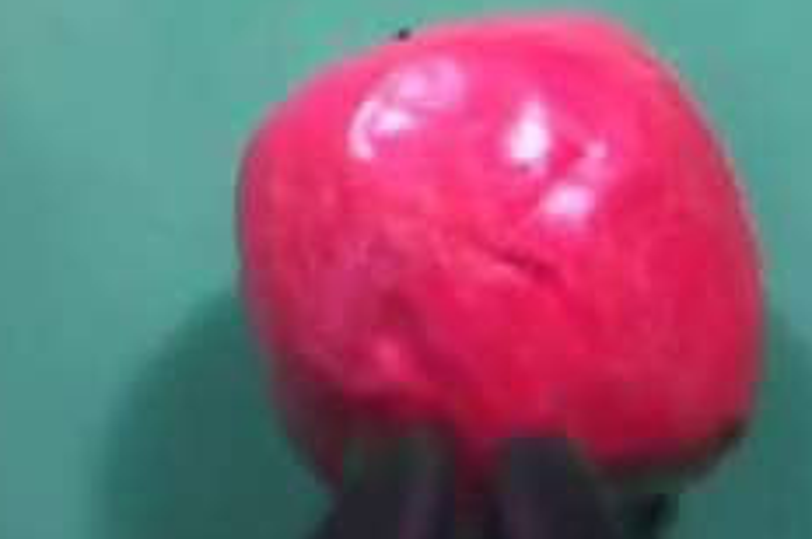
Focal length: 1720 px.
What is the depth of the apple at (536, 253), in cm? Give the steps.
True size ≈ 7.1 cm
Opposite edges: (243, 253), (757, 253)
Size in pixels = 757 - 243 = 514 px
Depth = focal length * true size / size in pixels = 1720 * 7.1 / 514 = 23.8 cm
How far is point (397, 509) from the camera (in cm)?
10.3
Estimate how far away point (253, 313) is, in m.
0.238
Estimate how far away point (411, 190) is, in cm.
22.1
